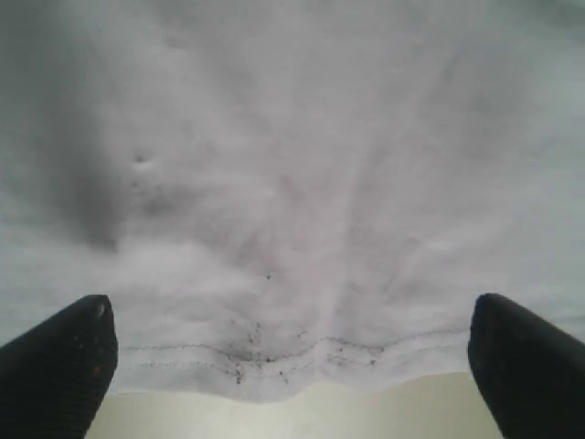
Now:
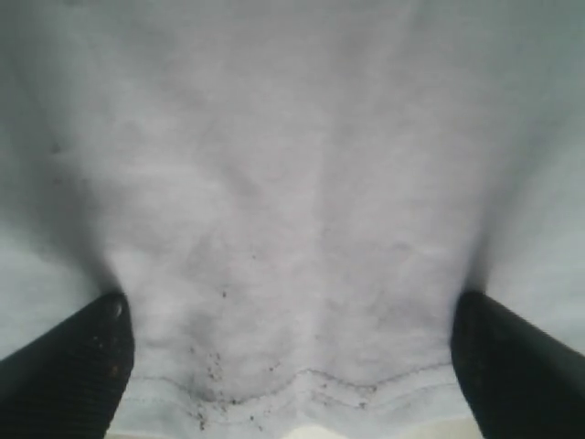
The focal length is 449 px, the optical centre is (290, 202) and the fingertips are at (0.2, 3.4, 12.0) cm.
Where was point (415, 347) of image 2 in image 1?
[416, 318]
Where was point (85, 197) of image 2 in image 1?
[158, 199]
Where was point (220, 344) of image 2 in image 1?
[261, 315]
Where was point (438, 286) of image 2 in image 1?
[441, 272]
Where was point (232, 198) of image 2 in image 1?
[280, 202]
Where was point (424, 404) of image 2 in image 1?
[417, 362]
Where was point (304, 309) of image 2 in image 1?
[329, 289]
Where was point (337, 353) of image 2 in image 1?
[354, 323]
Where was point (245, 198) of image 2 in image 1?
[290, 201]
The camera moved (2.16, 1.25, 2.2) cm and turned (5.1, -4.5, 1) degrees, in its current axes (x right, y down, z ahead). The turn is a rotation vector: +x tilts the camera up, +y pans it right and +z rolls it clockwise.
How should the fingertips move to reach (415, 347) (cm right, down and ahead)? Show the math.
Match in image 1: (416, 318)
Lens distortion: small
With the camera's turn undone = (416, 318) rotated by (-5.1, 4.5, -1) degrees = (462, 363)
Parallax in x = 462 - 415 = 47 px
Pixels from centre = 462 - 290 = 172 px
Depth = (focal length × move right - pixels from centre × move ahead) / parallax = (449 × 2.16 - 172 × 2.2) / 47 = (969.84 - 378.4) / 47 = 591.44 / 47 = 12.6 cm
Right of the camera = (x - centre x) × depth / focal length = (415 - 290) × 12.6 / 449 = 3.5 cm
Down from the camera = (y - centre y) × depth / focal length = (347 - 202) × 12.6 / 449 = 4.1 cm
From the fingertips = (right, down, depth) - fingertips = (3.5, 4.1, 12.6) - (0.2, 3.4, 12.0) = (3.3, 0.7, 0.6) cm
Between the fingers? maybe
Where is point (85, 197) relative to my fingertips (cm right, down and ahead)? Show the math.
Match in image 1: (158, 199)
Lens distortion: small
With the camera's turn undone = (158, 199) rotated by (-5.1, 4.5, -1) degrees = (195, 241)
Parallax in x = 195 - 85 = 110 px
Pixels from centre = 195 - 290 = -95 px
Depth = (focal length × move right - pixels from centre × move ahead) / parallax = (449 × 2.16 - (-95) × 2.2) / 110 = (969.84 - (-209)) / 110 = 1178.84 / 110 = 10.7 cm
Right of the camera = (x - centre x) × depth / focal length = (85 - 290) × 10.7 / 449 = -4.9 cm
Down from the camera = (y - centre y) × depth / focal length = (197 - 202) × 10.7 / 449 = -0.1 cm
From the fingertips = (right, down, depth) - fingertips = (-4.9, -0.1, 10.7) - (0.2, 3.4, 12.0) = (-5.1, -3.5, -1.3) cm
Between the fingers? no
